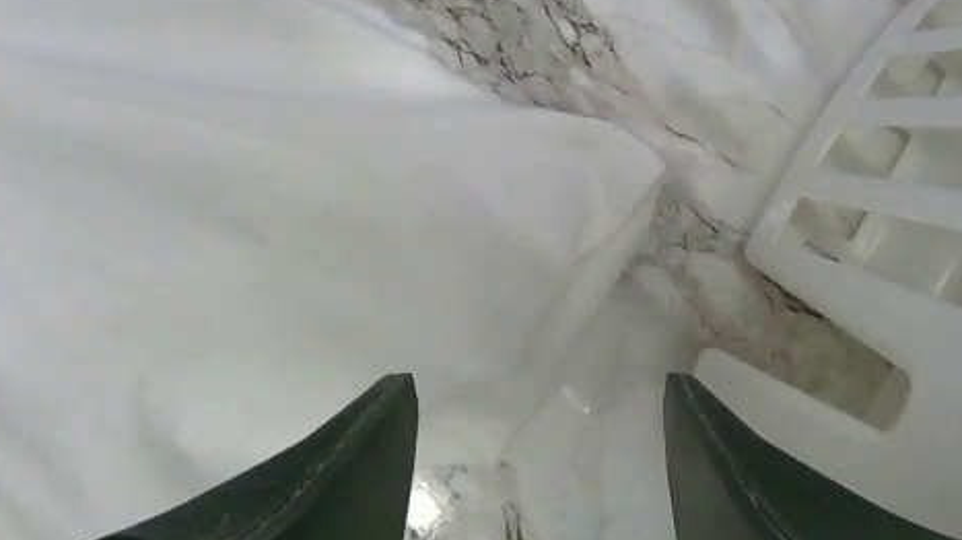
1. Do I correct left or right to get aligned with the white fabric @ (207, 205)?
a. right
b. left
b
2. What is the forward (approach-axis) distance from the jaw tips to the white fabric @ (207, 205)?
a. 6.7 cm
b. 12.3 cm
a
